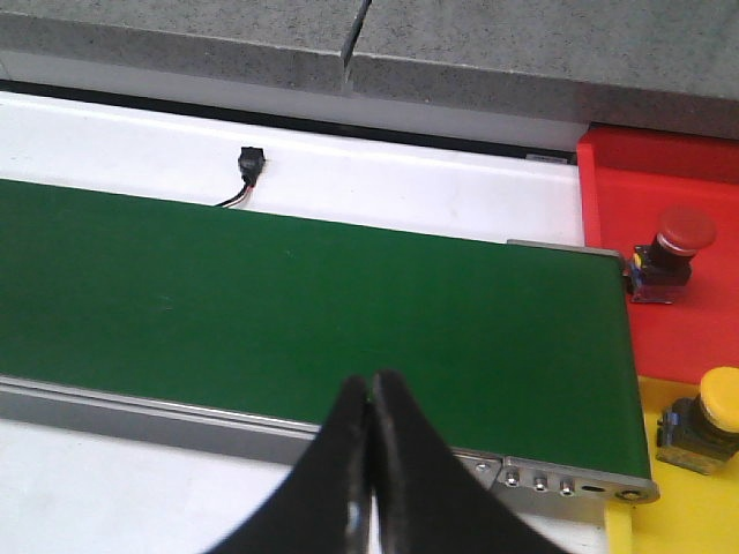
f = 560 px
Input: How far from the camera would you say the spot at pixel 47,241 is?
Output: 14.6 inches
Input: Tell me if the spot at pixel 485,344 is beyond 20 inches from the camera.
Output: No
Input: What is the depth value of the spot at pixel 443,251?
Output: 14.7 inches
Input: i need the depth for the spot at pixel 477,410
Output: 12.1 inches
